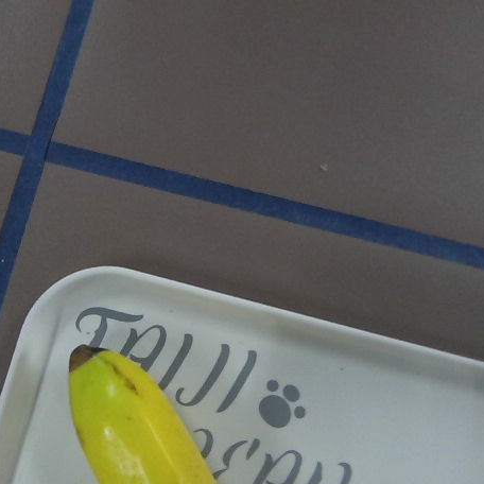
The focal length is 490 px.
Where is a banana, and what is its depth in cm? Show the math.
Position in the image: (147, 462)
Edge pixels: (89, 462), (176, 414)
Size in pixels = sqrt((176 - 89)**2 + (462 - 414)**2) = 99 px
True size ~ 3.4 cm
Depth = focal length * true size / size in pixels = 490 * 3.4 / 99 = 16.8 cm
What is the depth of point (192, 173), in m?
0.223
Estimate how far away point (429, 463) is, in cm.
20.9
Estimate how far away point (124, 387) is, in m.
0.180
